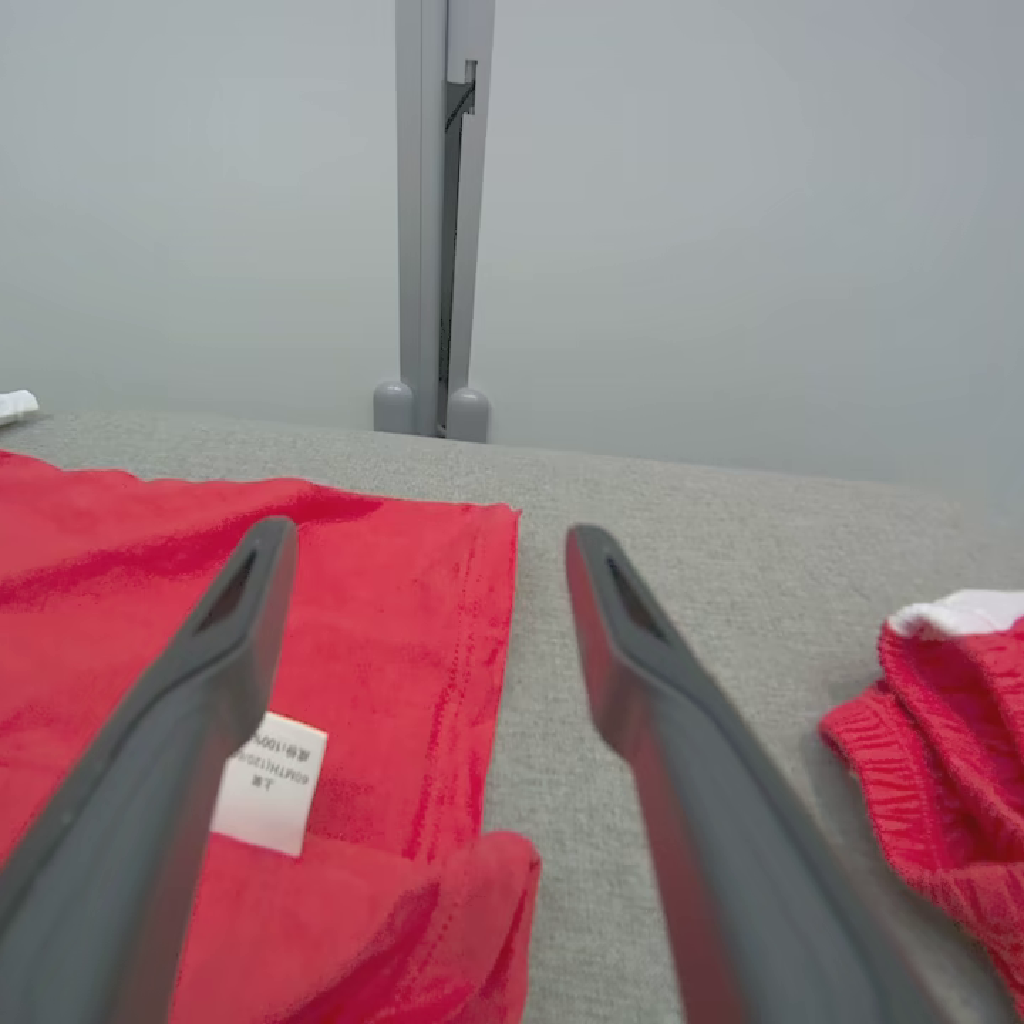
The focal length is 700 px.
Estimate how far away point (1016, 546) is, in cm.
30.2
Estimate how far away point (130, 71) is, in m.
0.53
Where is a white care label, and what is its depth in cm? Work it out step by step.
Location: (273, 770)
Edges: (253, 844), (286, 719)
Size in the image = sqrt((286 - 253)^2 + (844 - 719)^2) = 129 px
True size: about 3.1 cm
Depth = focal length * true size / size in the image = 700 * 3.1 / 129 = 16.8 cm
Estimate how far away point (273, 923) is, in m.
0.15
